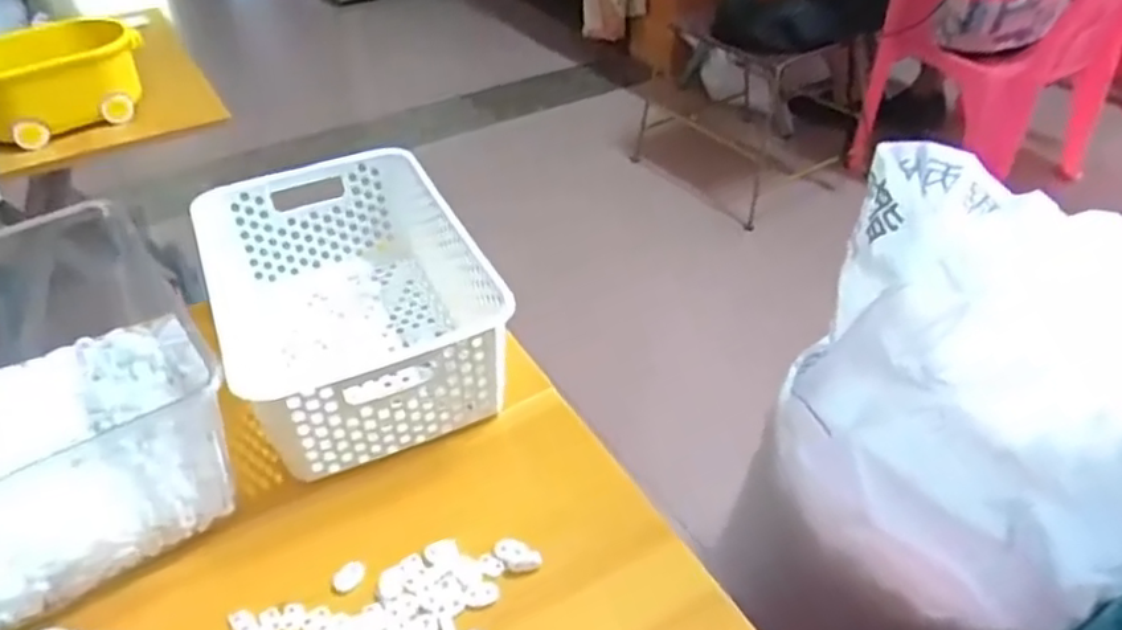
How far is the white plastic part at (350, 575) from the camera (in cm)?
55.5
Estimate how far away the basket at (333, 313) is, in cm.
70.1
